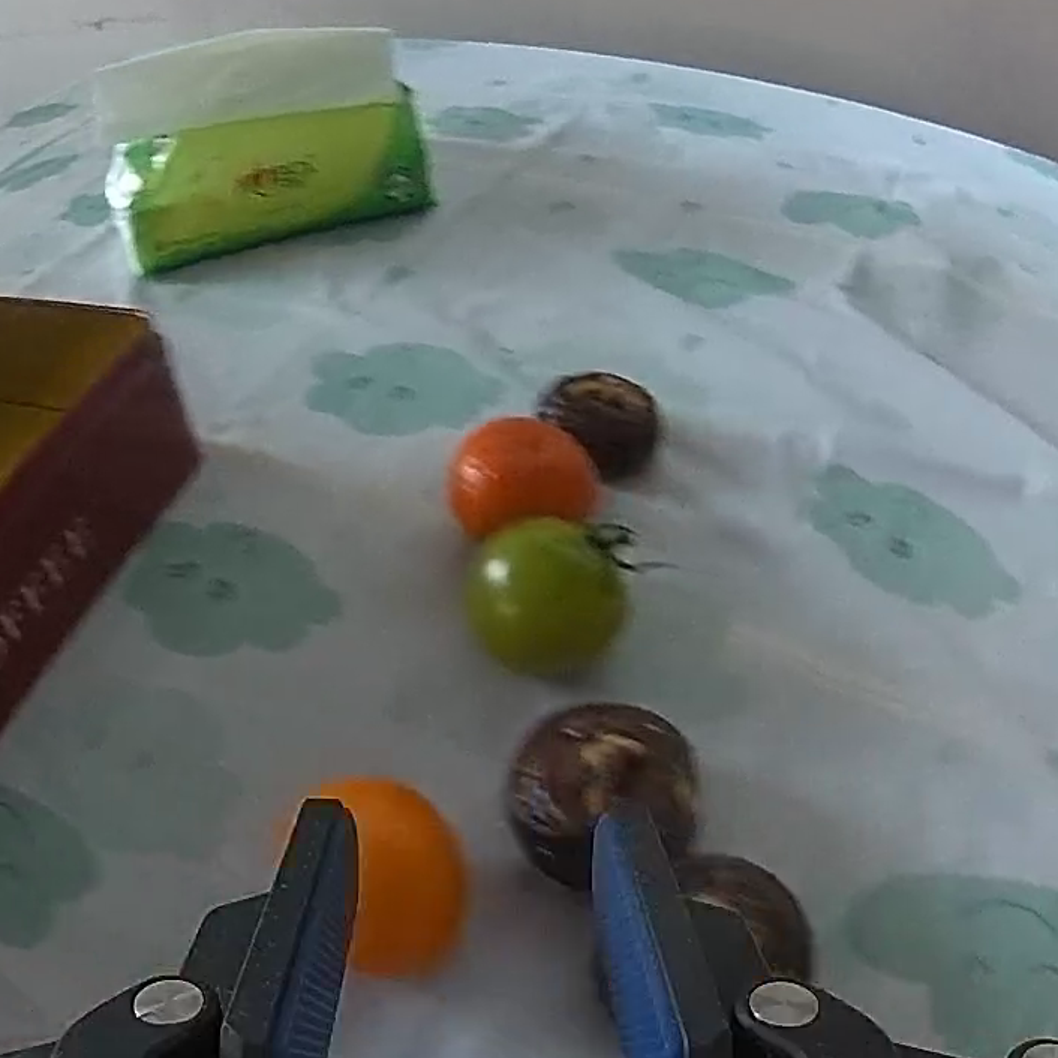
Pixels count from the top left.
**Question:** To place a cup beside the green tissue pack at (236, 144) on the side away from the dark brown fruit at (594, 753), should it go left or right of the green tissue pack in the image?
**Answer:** left

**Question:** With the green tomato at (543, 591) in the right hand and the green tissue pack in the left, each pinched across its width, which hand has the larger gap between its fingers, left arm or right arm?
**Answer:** left arm

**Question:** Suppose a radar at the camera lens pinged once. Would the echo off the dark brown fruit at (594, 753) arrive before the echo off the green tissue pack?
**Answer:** yes

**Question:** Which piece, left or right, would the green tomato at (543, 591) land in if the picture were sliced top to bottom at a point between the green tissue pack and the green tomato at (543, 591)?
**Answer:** right

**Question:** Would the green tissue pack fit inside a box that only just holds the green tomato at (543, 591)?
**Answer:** no

